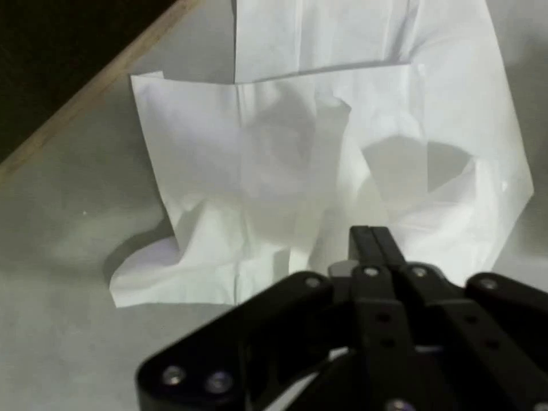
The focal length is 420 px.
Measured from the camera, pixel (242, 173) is 27.4 cm away.
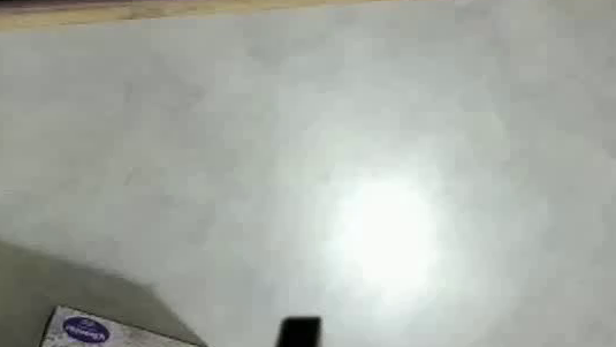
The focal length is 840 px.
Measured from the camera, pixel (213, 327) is 60.4 cm away.
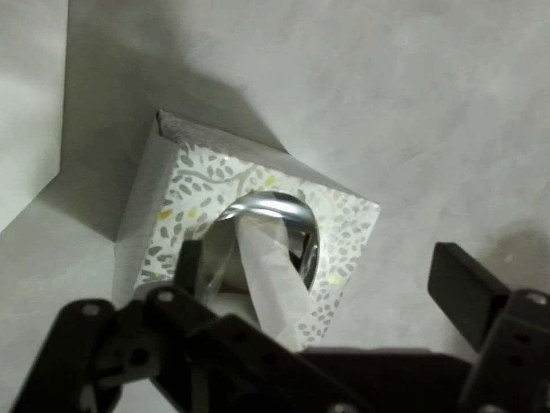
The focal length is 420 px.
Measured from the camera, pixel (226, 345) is 8.7 cm away.
